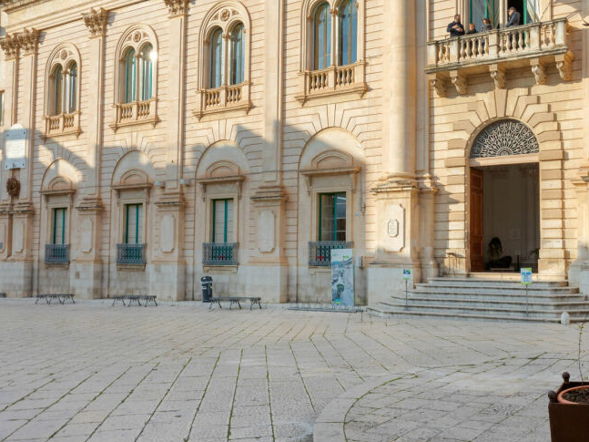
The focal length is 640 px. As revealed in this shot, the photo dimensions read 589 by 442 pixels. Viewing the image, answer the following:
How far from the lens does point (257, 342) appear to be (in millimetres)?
11134

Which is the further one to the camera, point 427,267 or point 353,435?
point 427,267

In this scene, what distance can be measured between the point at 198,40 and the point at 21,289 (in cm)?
1222

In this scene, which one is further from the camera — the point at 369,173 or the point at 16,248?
the point at 16,248

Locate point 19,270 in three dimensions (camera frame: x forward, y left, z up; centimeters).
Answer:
(2678, 1056, -191)

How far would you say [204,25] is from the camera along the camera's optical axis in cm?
2206

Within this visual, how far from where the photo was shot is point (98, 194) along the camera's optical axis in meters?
24.5

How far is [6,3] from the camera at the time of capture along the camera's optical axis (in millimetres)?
29098

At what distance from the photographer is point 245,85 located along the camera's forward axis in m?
20.7

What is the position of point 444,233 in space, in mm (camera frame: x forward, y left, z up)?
(16345, -3959, -336)

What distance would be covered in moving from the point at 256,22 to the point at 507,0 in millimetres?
8295

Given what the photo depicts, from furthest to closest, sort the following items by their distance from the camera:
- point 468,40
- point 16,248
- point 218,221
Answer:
1. point 16,248
2. point 218,221
3. point 468,40

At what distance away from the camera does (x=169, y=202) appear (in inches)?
860

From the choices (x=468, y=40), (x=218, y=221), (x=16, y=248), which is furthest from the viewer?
(x=16, y=248)

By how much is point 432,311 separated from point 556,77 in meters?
6.48

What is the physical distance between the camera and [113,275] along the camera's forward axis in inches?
943

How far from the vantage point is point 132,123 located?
2366 cm

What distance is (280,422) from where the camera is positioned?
227 inches

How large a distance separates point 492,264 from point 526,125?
18.7 feet

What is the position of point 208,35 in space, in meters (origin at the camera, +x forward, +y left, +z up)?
(22.10, 2.84, 6.29)

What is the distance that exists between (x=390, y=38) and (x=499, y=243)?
773 cm

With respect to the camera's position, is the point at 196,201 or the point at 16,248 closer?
the point at 196,201

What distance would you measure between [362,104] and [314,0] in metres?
3.91
